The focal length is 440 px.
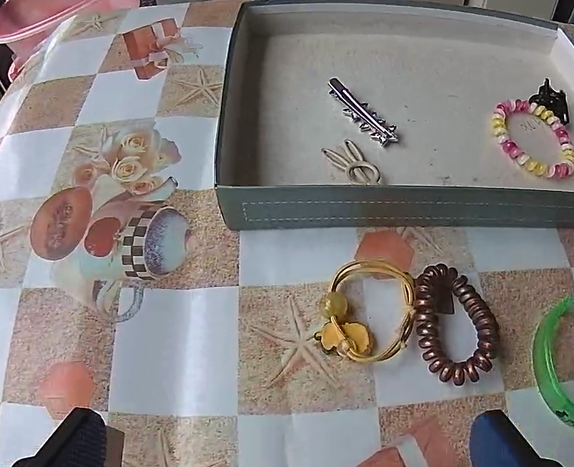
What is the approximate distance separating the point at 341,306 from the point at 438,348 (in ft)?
0.163

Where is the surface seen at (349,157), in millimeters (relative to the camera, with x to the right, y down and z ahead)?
(38, -46, 262)

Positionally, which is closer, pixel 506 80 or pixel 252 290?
pixel 252 290

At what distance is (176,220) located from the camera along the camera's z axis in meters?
0.247

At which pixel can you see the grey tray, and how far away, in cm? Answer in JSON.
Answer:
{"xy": [440, 216], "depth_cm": 22.7}

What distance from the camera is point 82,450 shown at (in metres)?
0.087

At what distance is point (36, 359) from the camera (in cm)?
19.4

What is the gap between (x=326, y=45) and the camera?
1.113ft

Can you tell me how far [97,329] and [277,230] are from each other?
0.109 m

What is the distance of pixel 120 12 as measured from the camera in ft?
1.297

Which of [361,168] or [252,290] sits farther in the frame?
[361,168]

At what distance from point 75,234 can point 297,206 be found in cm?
13.1

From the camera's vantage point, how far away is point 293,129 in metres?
0.282

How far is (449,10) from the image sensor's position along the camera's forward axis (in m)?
0.327

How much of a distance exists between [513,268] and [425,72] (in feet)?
0.567

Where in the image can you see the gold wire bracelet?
(365, 312)

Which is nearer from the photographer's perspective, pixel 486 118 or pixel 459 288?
pixel 459 288

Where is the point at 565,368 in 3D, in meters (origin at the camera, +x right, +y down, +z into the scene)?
(0.144, 0.065, 0.186)

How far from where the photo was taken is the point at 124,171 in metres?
0.264
